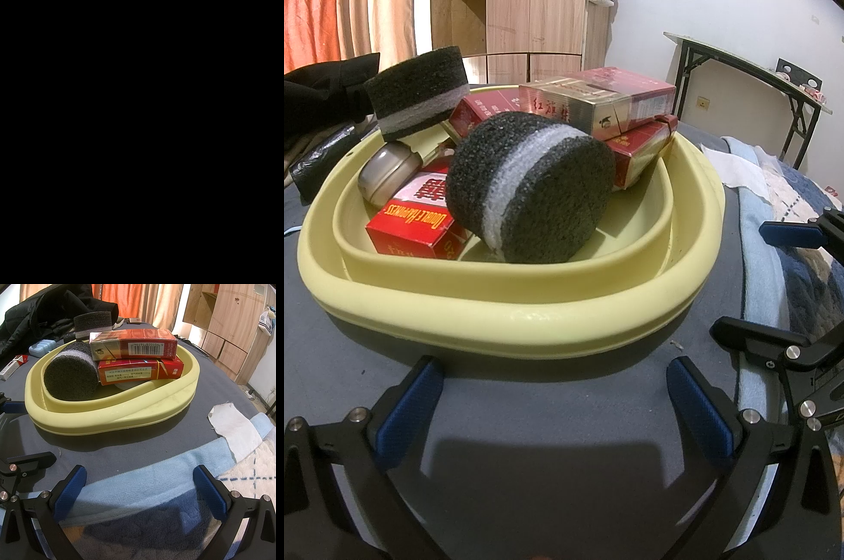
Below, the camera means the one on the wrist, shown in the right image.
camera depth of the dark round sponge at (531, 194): 8 centimeters.
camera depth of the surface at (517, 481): 8 centimeters.
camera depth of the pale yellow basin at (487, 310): 7 centimeters.
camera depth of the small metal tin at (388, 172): 12 centimeters.
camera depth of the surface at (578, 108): 9 centimeters.
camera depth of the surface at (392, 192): 12 centimeters.
